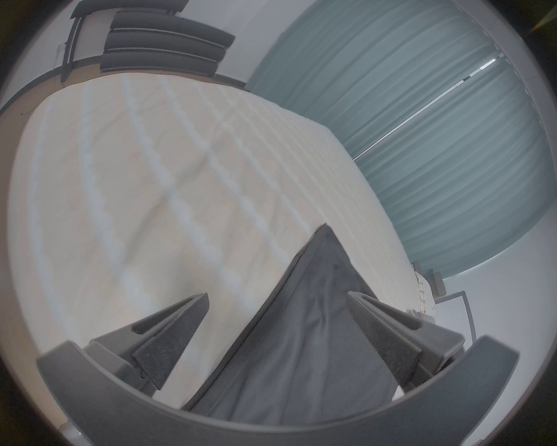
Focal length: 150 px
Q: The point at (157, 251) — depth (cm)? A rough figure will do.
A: 11
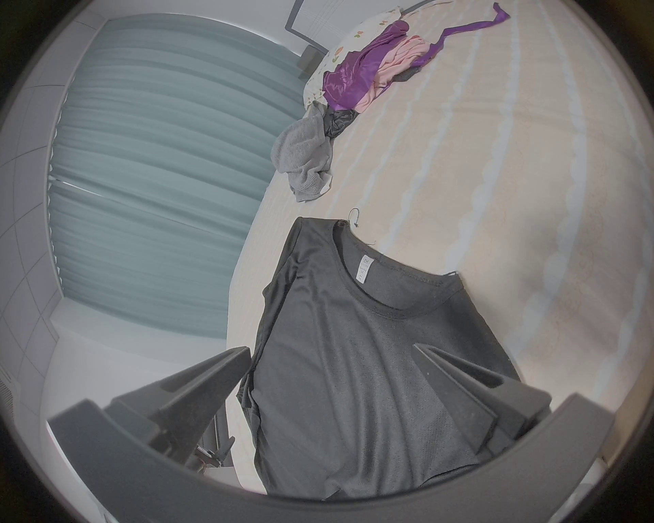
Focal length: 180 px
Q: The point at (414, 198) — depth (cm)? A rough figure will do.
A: 18
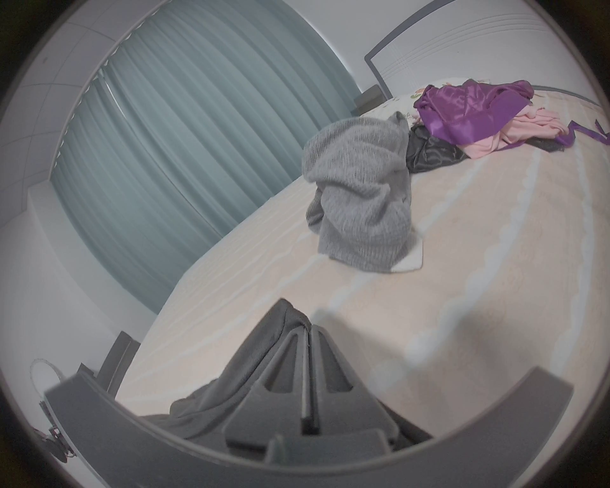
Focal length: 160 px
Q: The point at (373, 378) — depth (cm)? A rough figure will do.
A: 8
